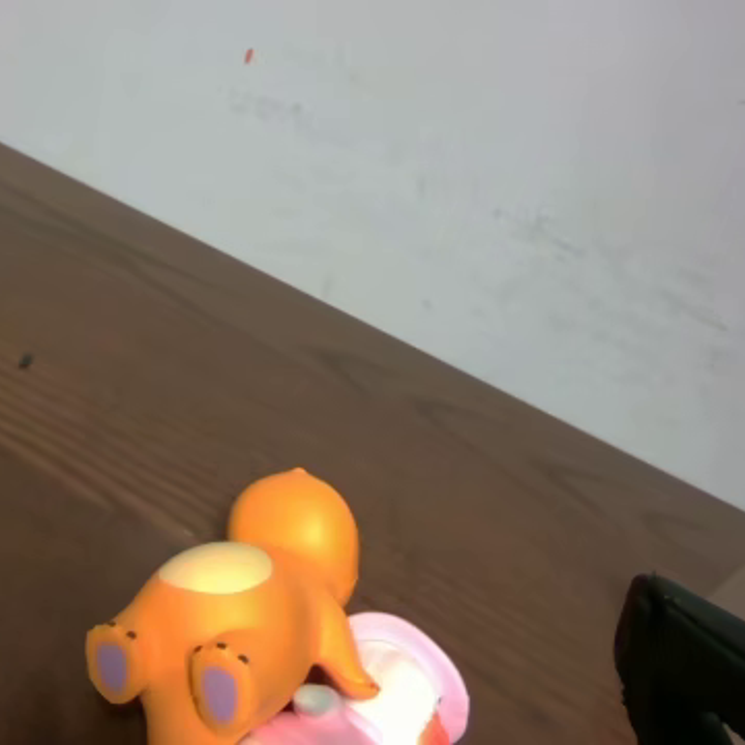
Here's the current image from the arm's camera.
| lateral move to align with the pink-white toy near column 414, row 714 | Right 45 mm |
| the orange toy near column 226, row 630 left/right of gripper | Left |
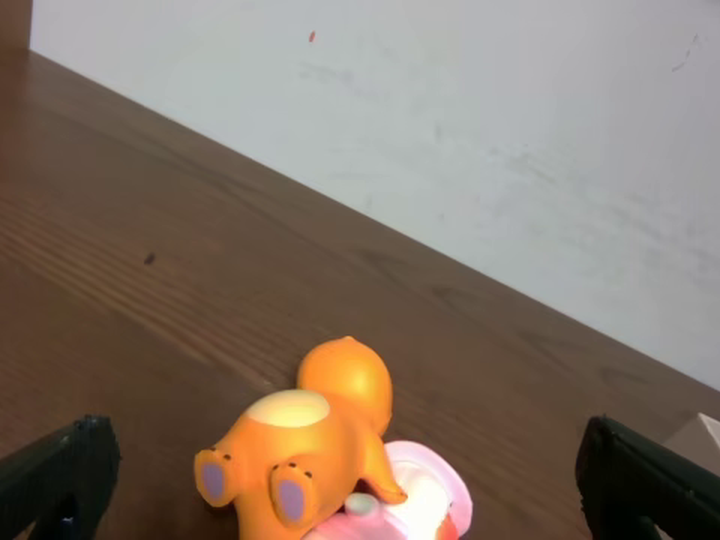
| lateral move to align with the orange toy near column 300, row 449 | Left 17 mm |
| the pink-white toy near column 434, row 515 left/right of gripper | Right |
